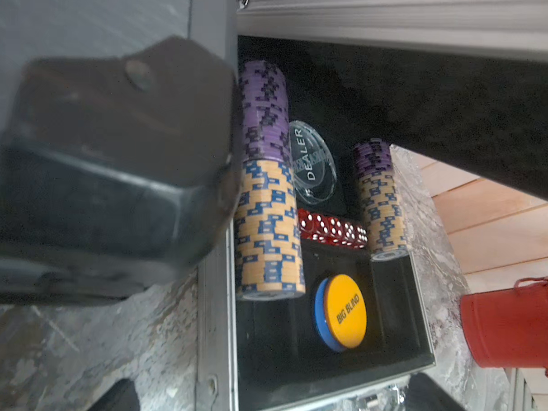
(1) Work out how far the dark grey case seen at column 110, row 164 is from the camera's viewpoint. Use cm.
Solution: about 5 centimetres
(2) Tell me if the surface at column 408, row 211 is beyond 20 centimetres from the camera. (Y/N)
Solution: Y
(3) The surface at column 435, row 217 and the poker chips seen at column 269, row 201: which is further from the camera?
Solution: the surface at column 435, row 217
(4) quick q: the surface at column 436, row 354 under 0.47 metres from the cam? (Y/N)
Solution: Y
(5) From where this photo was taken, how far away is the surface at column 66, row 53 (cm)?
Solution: about 5 centimetres
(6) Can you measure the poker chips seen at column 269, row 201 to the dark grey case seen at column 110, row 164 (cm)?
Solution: about 10 centimetres
